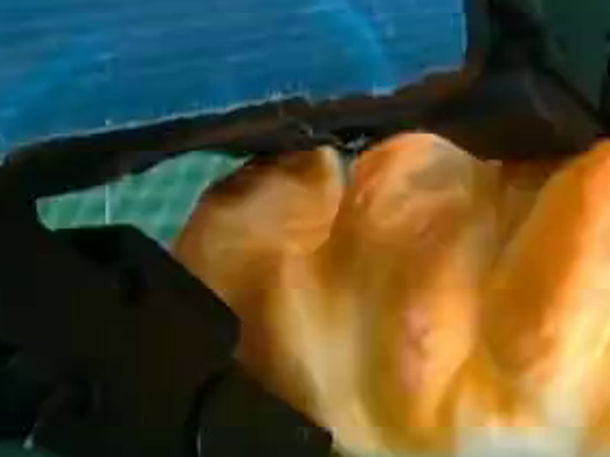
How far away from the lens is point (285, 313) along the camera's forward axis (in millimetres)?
117

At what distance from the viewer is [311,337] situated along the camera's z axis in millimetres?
116

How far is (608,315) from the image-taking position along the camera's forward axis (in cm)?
9.7

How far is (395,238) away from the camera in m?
0.114

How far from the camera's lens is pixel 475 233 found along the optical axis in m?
0.110
